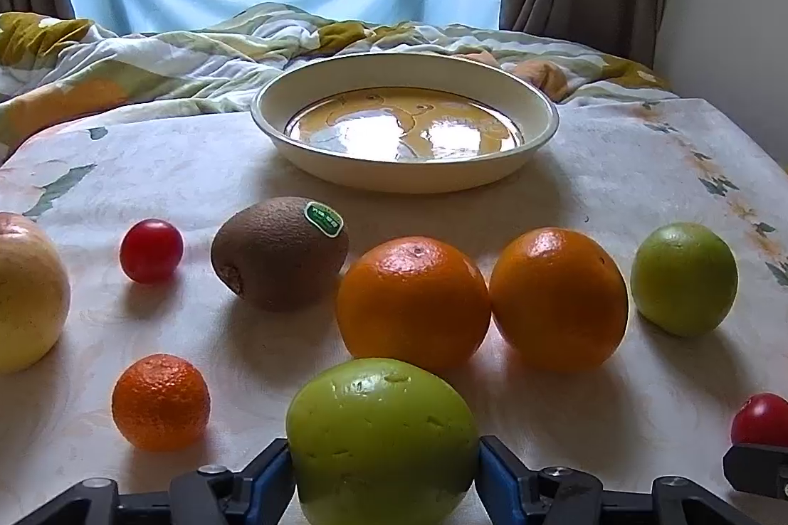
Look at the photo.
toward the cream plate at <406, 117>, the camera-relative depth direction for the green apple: farther
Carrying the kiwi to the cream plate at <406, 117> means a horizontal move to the right in the frame.
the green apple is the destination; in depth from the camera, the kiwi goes closer
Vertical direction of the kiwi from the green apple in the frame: up
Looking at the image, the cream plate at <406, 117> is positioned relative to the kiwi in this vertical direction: up.
